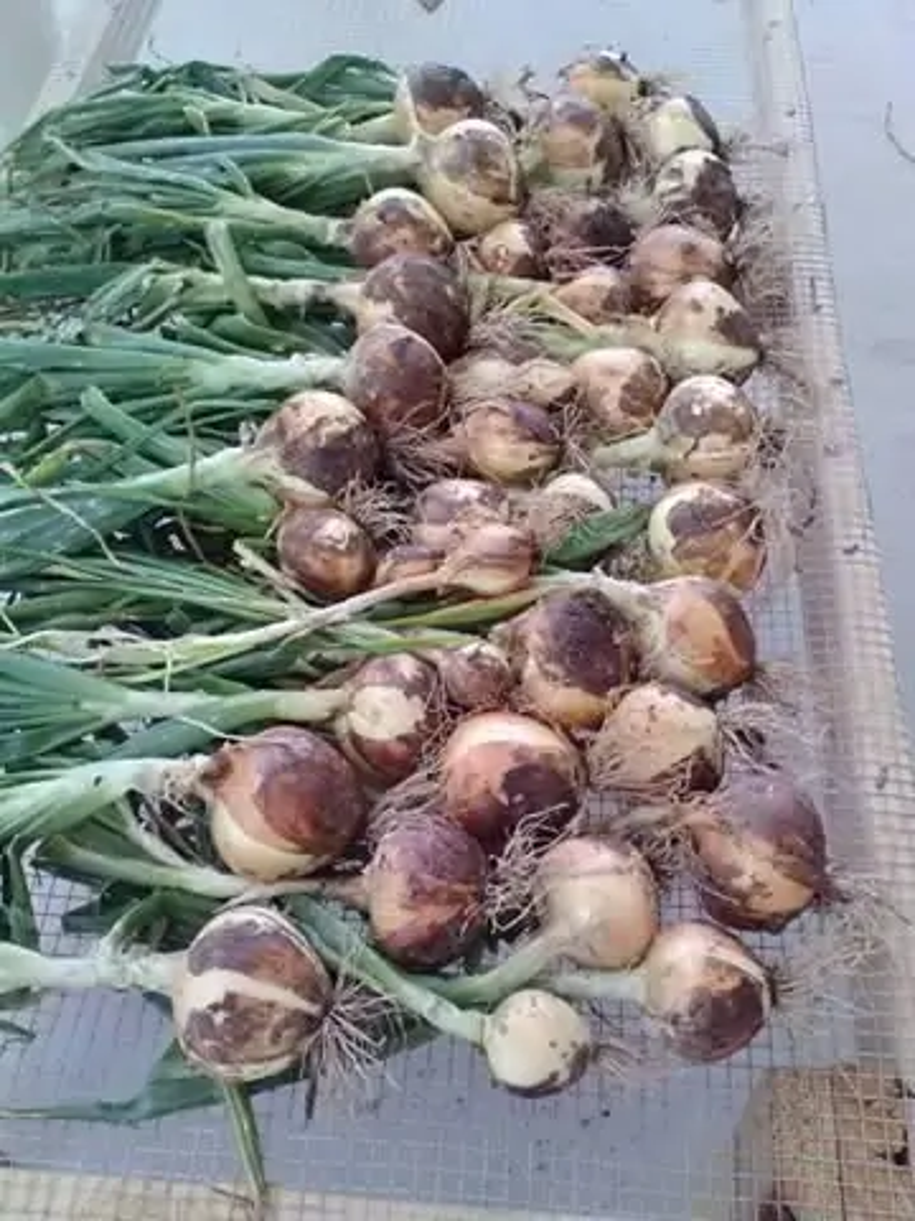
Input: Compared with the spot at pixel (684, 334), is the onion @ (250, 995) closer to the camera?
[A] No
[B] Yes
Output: [B] Yes
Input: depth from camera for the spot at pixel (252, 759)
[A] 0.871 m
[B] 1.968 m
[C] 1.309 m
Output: [C] 1.309 m
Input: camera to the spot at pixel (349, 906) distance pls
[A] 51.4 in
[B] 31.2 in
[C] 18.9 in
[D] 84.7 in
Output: [A] 51.4 in
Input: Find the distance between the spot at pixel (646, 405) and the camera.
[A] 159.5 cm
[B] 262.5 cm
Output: [A] 159.5 cm
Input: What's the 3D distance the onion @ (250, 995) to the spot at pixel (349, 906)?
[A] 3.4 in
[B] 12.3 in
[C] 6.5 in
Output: [A] 3.4 in
